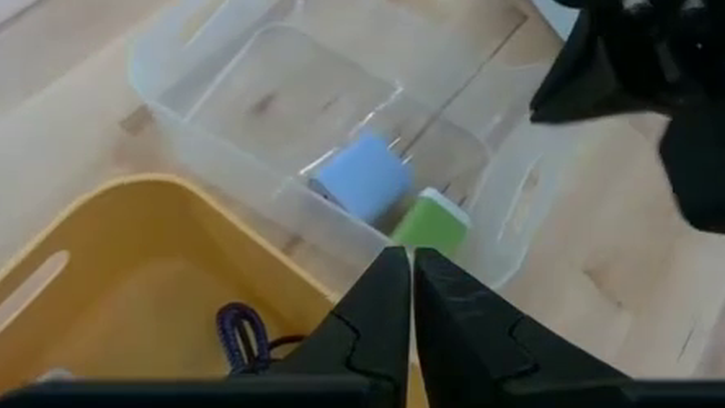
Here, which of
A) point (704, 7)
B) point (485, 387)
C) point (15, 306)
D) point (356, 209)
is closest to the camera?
point (485, 387)

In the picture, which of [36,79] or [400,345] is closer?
[400,345]

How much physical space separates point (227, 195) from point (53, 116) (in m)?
0.11

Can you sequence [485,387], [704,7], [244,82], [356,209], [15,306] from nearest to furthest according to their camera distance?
[485,387] → [704,7] → [15,306] → [356,209] → [244,82]

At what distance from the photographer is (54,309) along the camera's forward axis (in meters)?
0.24

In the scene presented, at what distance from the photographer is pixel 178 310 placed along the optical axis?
27.1cm

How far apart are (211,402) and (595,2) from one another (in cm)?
16.7

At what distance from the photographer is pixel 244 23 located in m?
0.34

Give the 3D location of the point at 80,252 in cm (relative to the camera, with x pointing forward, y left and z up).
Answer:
(22.3, 11.9, -2.0)

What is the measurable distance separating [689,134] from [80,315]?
0.27 meters

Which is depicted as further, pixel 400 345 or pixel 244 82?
pixel 244 82

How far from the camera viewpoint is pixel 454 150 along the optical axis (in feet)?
1.12

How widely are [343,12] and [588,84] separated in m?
0.19

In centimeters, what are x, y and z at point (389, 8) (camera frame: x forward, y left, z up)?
(36.7, -1.9, 13.8)

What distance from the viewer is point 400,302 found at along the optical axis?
79mm

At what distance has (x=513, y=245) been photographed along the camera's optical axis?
32.9 cm

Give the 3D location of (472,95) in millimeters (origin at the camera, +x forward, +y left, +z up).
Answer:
(359, -75, 75)

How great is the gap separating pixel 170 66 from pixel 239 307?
159 millimetres

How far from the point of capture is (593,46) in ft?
0.75

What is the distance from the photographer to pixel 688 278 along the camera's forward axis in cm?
34.9

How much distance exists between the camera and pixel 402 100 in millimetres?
346

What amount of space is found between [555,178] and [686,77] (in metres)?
0.17

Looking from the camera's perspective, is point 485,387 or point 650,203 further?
point 650,203
